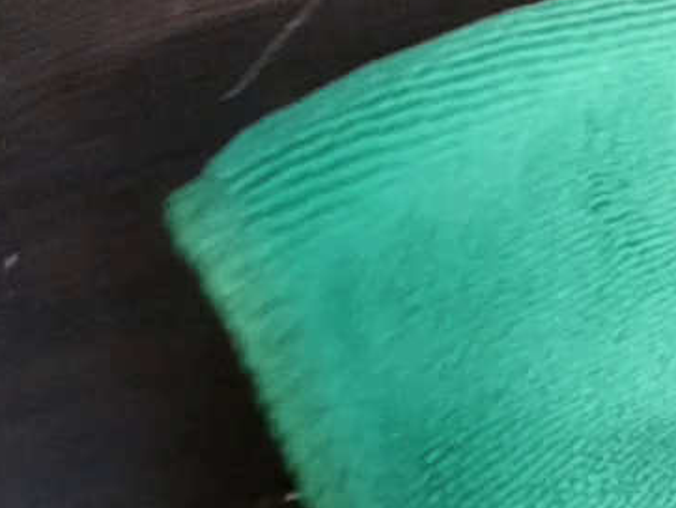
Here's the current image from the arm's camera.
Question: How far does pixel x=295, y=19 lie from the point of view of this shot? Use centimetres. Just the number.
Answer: 7.9

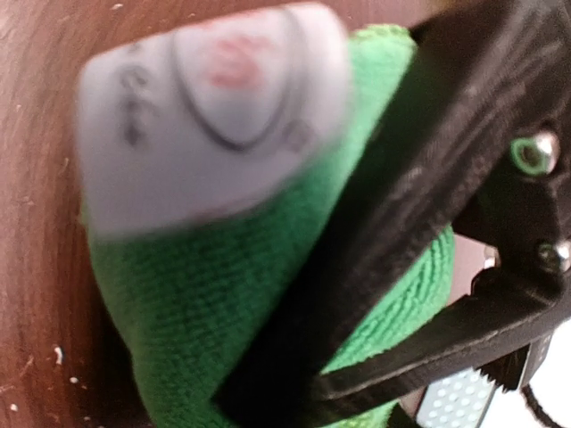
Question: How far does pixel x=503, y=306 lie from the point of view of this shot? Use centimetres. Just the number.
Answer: 4.6

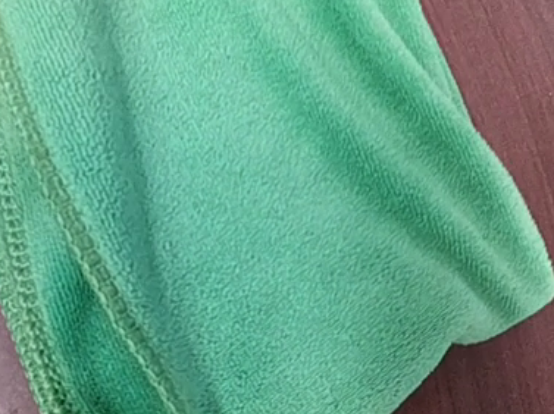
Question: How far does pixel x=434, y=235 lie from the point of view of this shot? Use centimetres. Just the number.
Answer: 15.1

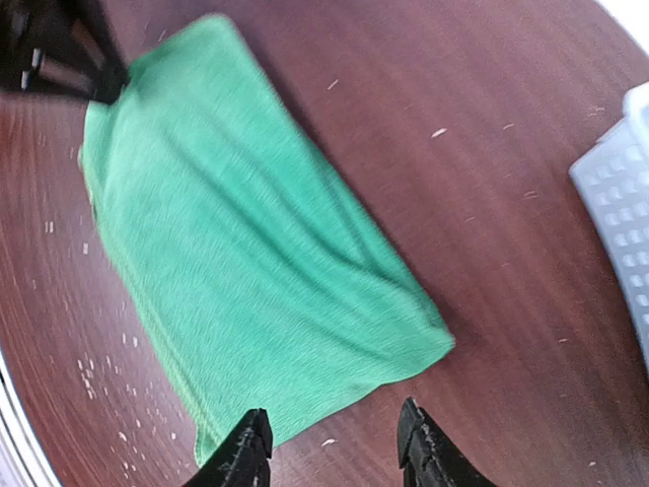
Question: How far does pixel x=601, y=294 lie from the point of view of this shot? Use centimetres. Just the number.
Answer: 18.3

